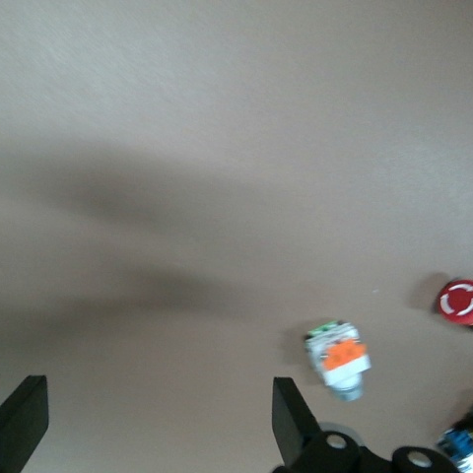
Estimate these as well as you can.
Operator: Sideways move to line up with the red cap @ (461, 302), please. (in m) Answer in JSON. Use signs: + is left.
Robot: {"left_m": -0.236}
